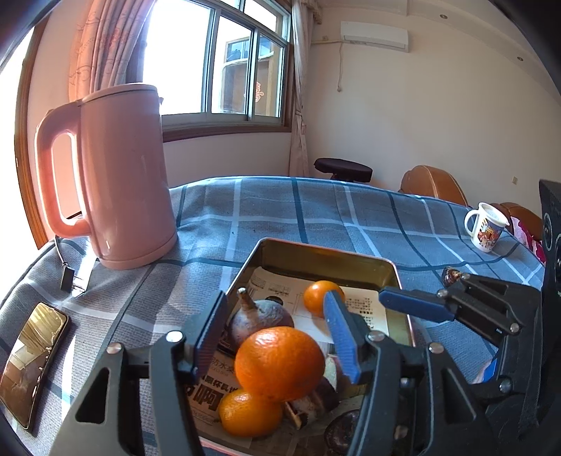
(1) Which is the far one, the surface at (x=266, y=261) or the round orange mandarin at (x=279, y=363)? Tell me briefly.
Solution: The surface at (x=266, y=261) is further.
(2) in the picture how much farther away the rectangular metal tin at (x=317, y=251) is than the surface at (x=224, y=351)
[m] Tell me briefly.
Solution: Just about 0.073 m.
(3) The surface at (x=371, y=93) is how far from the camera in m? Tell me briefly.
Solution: About 1.801 m from the camera.
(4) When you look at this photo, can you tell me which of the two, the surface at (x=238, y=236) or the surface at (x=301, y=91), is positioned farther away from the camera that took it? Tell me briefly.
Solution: The more distant is the surface at (x=301, y=91).
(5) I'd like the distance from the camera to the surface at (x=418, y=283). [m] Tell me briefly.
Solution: 0.243 m from the camera.
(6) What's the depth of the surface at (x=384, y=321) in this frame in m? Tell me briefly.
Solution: 0.189 m or so.
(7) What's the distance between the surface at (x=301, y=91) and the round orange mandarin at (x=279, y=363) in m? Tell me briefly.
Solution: About 2.461 m.
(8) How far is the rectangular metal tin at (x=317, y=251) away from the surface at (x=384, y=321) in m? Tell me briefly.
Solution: The distance is about 0.105 m.
